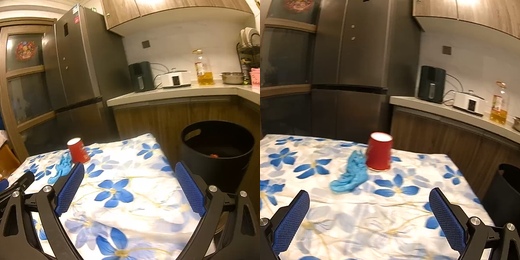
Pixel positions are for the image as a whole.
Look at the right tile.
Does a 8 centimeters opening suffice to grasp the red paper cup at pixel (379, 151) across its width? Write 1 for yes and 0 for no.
1
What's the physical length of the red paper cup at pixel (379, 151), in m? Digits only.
0.100
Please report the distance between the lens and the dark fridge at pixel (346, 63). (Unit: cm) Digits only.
88.0
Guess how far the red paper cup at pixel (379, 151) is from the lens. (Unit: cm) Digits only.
35.6
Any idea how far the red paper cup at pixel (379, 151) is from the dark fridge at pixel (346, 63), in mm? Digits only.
811
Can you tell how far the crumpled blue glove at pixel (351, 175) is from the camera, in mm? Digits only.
306
